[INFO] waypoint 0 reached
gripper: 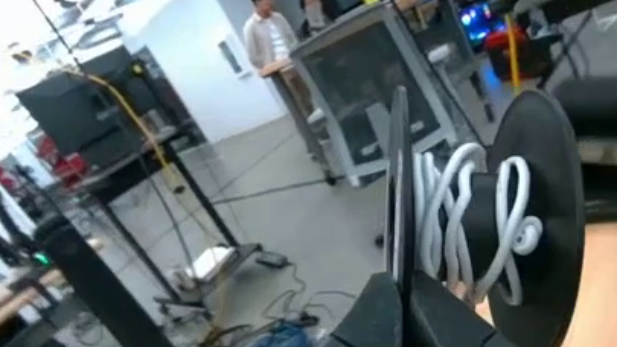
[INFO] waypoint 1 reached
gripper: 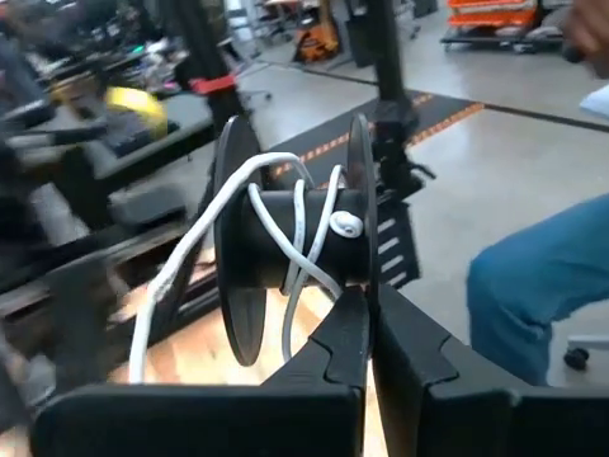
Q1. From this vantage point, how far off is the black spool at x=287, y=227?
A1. 0.13 m

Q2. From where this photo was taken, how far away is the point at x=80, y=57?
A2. 2.99 m

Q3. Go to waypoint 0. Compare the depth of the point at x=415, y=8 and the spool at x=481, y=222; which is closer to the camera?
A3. the spool at x=481, y=222

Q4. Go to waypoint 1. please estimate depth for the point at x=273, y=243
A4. 0.13 m

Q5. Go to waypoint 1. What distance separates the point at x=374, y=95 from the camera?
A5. 3.27 m

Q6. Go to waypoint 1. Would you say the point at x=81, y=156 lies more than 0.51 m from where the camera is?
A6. yes

